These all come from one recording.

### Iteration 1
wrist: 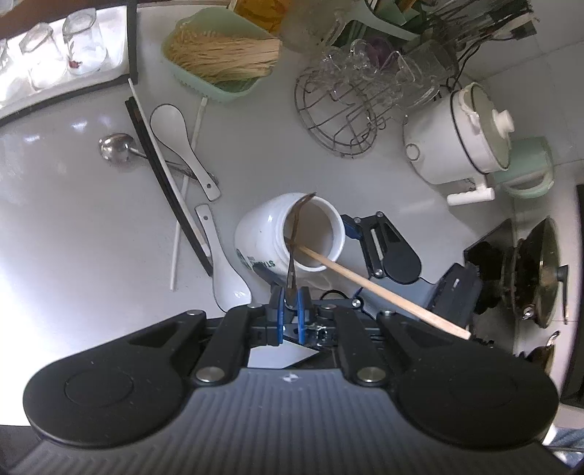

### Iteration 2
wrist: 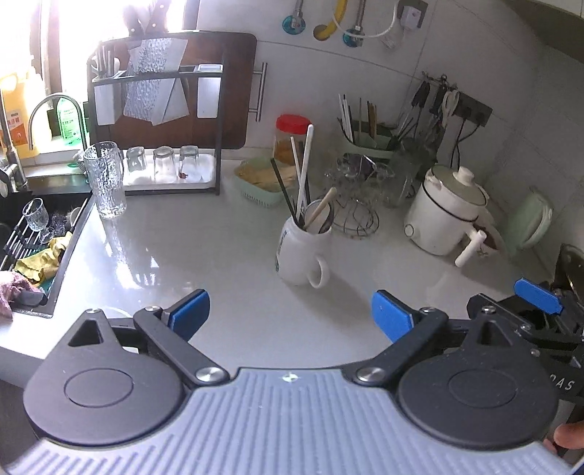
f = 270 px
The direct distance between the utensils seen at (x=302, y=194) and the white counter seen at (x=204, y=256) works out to 23.2 cm.
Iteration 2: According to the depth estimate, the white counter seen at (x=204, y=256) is 52.2 cm from the camera.
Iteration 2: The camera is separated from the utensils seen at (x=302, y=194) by 44.2 cm.
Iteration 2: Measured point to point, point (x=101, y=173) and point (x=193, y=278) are 30.1 cm apart.
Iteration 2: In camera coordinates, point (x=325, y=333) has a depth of 45.2 cm.
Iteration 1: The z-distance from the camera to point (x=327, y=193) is 41.8 cm.
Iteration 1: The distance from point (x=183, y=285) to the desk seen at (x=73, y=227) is 16.1 cm.
